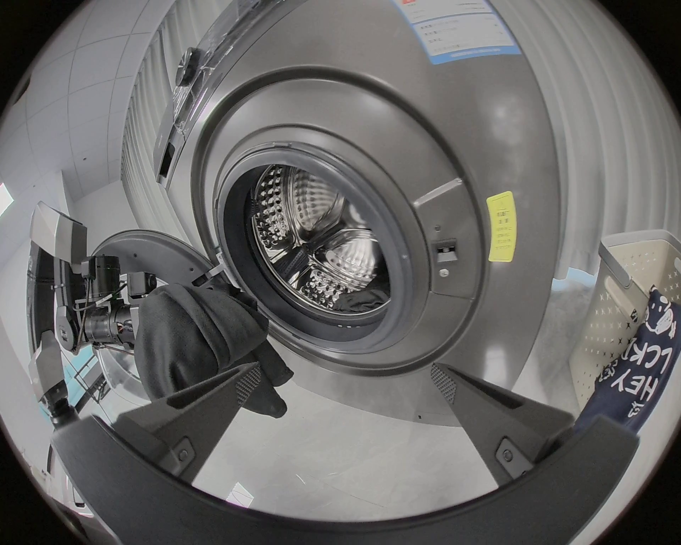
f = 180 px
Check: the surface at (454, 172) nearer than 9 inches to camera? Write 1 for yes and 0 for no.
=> 1
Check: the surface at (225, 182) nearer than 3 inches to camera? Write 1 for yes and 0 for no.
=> 0
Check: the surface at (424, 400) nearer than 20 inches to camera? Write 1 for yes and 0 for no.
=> 1
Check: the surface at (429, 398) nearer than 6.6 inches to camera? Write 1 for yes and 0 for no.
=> 0
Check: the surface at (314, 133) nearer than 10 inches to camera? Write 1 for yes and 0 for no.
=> 1
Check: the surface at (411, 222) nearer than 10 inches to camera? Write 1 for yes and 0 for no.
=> 1
